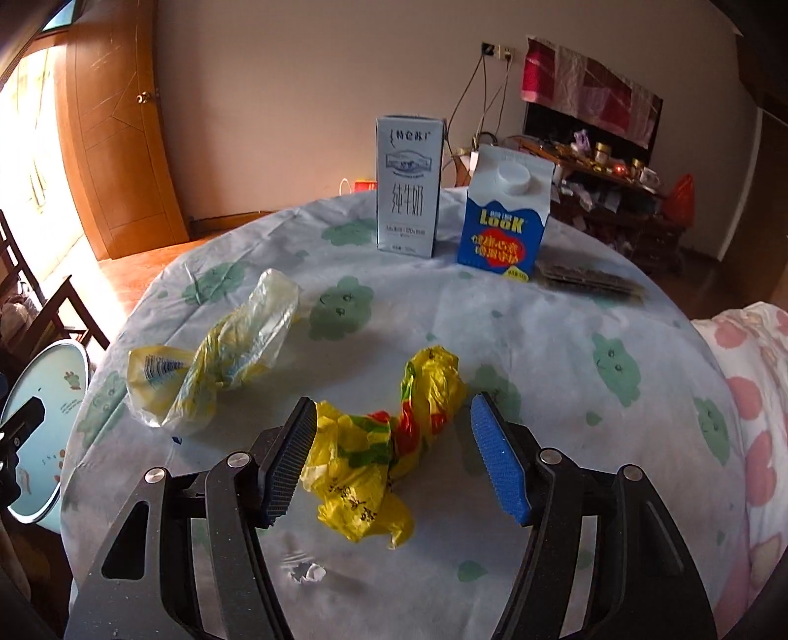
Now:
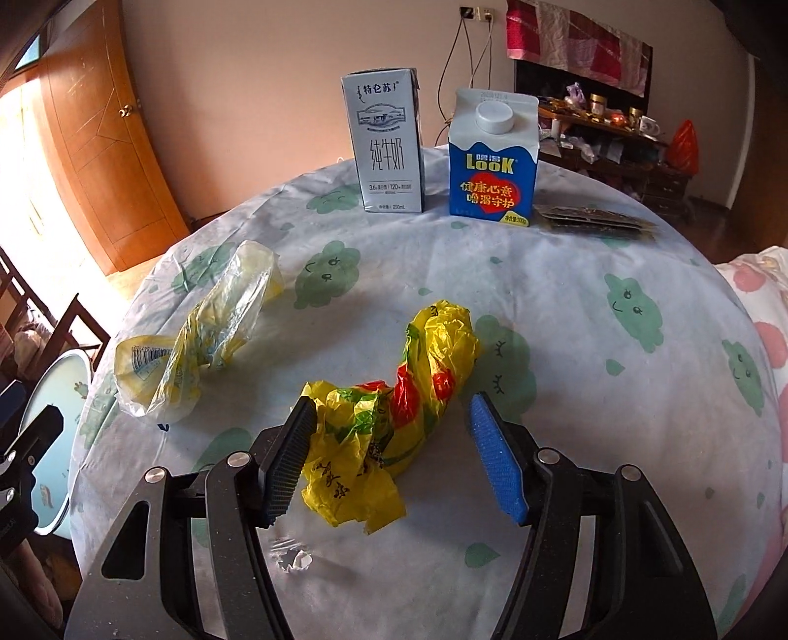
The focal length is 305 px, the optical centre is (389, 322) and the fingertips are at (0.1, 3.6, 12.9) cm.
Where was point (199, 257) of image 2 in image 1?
[212, 271]
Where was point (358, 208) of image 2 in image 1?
[372, 245]
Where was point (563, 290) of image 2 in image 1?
[554, 346]
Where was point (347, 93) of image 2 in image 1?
[380, 135]
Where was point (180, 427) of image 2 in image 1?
[192, 441]
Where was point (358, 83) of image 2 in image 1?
[392, 127]
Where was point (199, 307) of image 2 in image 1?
[221, 328]
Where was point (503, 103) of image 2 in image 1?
[522, 165]
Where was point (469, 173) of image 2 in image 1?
[481, 227]
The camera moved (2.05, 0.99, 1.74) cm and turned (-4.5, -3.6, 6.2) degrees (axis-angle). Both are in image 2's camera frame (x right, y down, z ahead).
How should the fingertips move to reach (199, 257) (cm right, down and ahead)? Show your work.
In image 1: (212, 271)
Lens distortion: too large to triangulate
Depth: about 24.0 cm
Right of the camera: about -17.8 cm
Down from the camera: about -6.1 cm
From the fingertips = (right, down, depth) - fingertips = (-17.8, -6.1, 24.0) - (0.1, 3.6, 12.9) = (-17.9, -9.7, 11.1) cm
Between the fingers? no
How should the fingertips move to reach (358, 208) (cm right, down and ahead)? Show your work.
In image 1: (372, 245)
Lens distortion: small
Without the rotation = (372, 245) rotated by (4.5, 3.6, -6.2) degrees = (381, 221)
Disparity in x = 381 - 358 = 23 px
Pixels from centre = 381 - 389 = -8 px
Depth = (focal length * move right - pixels from centre * move ahead) / disparity = (305 * 2.05 - (-8) * 1.74) / 23 = (625.25 - (-13.92)) / 23 = 639.17 / 23 = 27.8 cm
Right of the camera: about -3.0 cm
Down from the camera: about -11.0 cm
From the fingertips = (right, down, depth) - fingertips = (-3.0, -11.0, 27.8) - (0.1, 3.6, 12.9) = (-3.1, -14.6, 14.9) cm
Between the fingers? no
